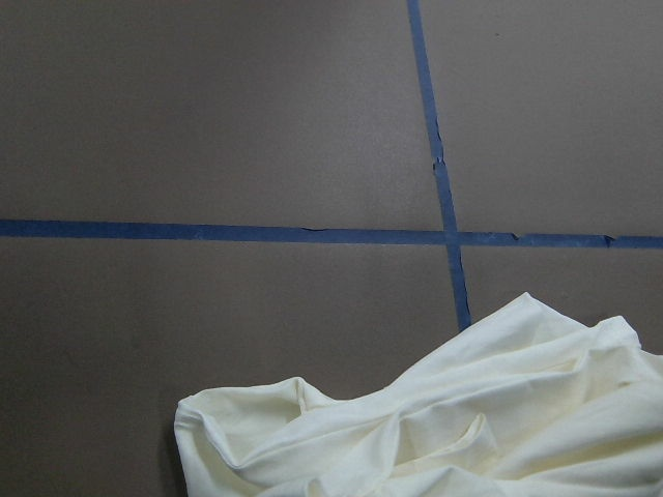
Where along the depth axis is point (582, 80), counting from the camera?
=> 41.2 cm
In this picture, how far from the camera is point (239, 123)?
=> 32.1 cm
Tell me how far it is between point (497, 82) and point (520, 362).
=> 22.8 cm
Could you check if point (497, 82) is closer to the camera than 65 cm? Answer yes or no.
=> Yes
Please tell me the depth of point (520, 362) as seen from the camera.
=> 28.6 cm
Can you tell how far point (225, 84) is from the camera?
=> 32.9 cm
